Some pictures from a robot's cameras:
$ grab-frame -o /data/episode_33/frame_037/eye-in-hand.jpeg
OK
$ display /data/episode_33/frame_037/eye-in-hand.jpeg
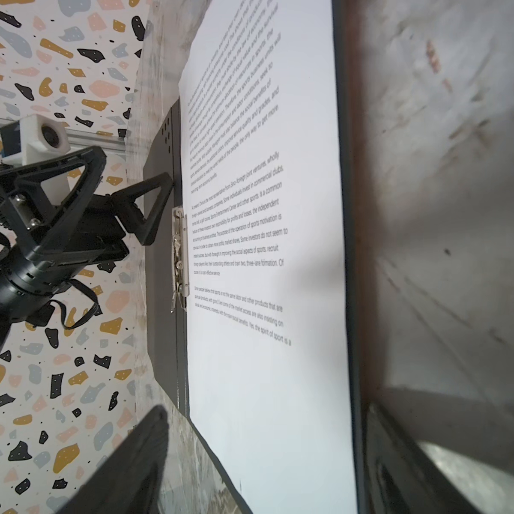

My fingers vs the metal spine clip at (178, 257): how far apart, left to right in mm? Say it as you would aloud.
eighty-eight millimetres left
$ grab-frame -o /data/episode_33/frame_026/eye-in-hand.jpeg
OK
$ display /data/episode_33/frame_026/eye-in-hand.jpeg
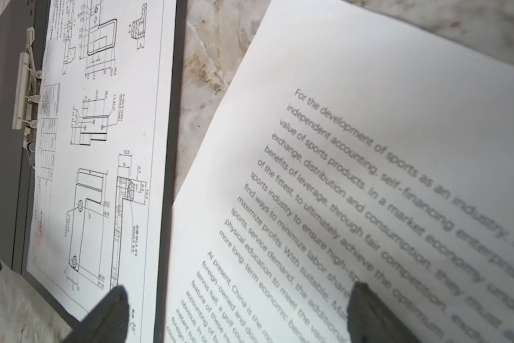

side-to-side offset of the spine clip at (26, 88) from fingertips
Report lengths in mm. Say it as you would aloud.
two hundred six millimetres left
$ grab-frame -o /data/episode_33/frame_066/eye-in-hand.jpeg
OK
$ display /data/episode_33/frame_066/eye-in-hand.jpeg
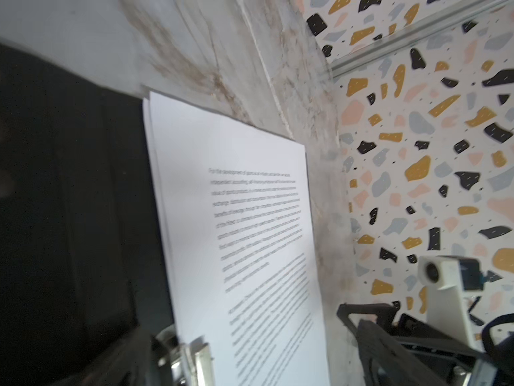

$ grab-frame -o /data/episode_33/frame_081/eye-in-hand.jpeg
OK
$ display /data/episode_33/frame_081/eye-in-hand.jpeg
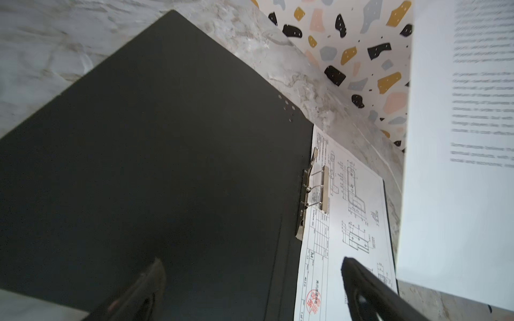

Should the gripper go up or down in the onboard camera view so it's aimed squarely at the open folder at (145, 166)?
up
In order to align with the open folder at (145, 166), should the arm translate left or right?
left
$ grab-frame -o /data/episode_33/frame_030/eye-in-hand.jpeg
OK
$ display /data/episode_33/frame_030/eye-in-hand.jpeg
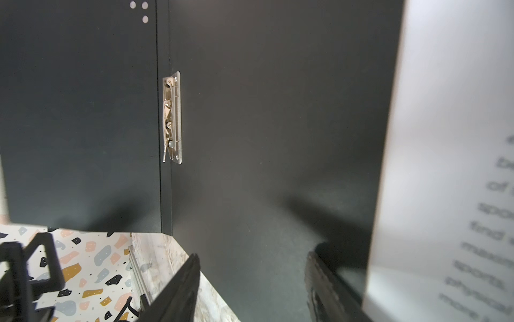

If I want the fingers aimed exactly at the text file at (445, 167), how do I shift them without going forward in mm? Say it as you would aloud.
sixty-two millimetres right, sixty millimetres up
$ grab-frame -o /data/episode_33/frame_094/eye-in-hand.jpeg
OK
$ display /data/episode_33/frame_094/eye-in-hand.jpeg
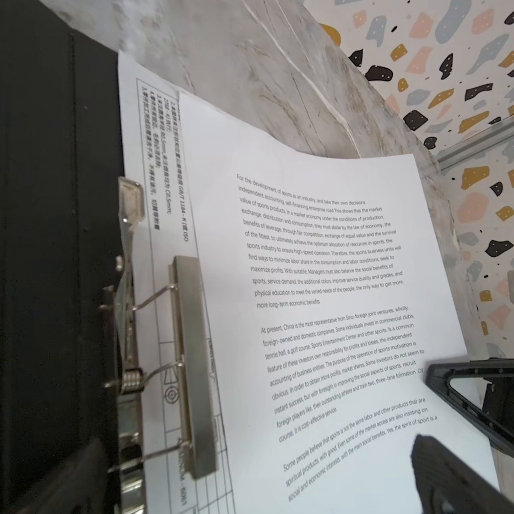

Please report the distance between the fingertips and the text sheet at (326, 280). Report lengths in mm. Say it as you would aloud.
one hundred thirty-five millimetres
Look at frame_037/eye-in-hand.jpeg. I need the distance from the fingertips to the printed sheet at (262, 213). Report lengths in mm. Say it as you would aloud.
eighty-seven millimetres
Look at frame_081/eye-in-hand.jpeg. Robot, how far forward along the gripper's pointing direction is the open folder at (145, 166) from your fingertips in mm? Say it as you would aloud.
eighty-three millimetres
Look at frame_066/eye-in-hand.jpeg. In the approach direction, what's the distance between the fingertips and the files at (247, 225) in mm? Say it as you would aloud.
eighty-six millimetres
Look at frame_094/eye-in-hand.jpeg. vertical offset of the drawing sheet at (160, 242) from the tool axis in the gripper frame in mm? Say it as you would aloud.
forty-four millimetres up
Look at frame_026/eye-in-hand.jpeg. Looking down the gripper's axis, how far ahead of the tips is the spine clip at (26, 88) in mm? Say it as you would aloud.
two hundred thirteen millimetres
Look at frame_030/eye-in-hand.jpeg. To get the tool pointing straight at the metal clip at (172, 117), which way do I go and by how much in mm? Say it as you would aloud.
ninety-three millimetres left, thirty-three millimetres up
